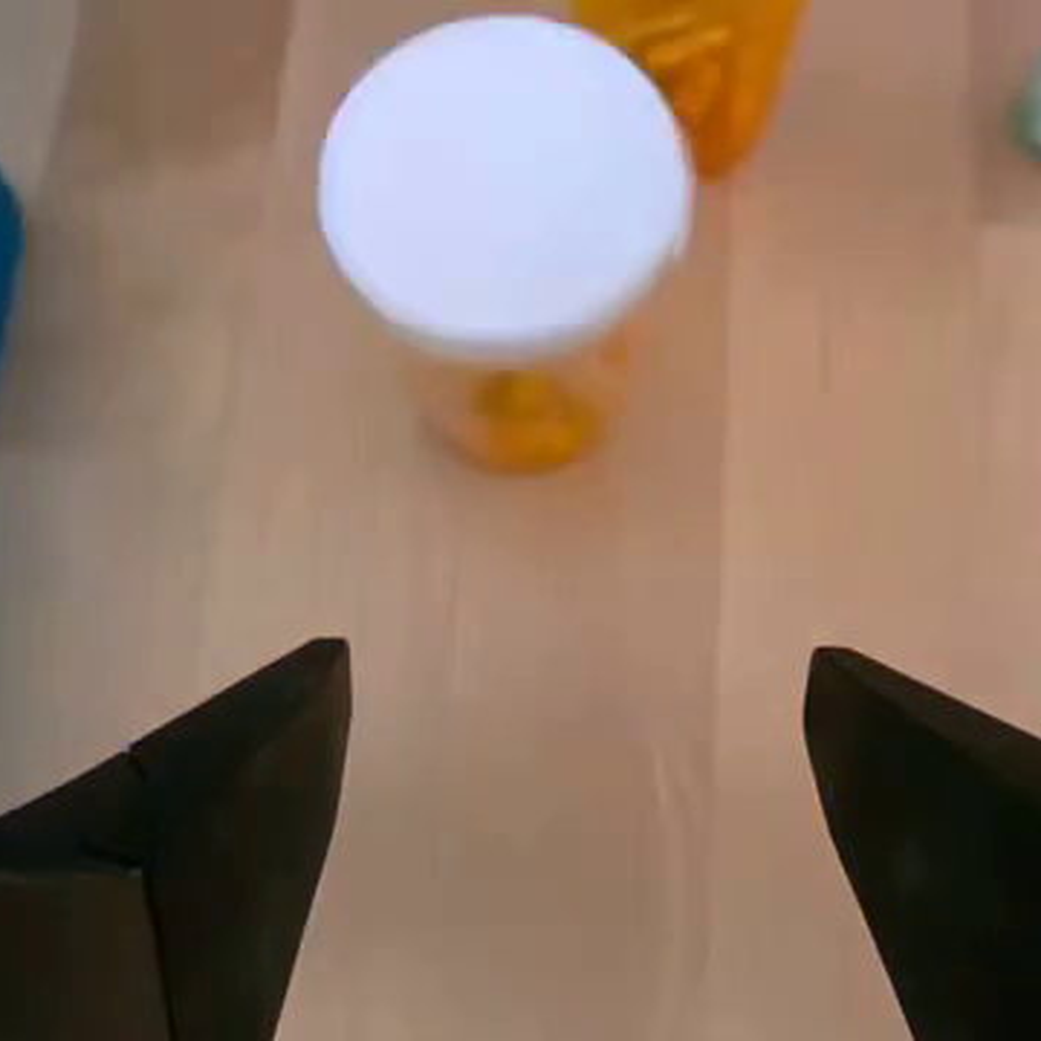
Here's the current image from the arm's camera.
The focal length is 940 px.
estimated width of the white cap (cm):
4.6
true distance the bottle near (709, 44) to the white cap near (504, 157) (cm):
6.0
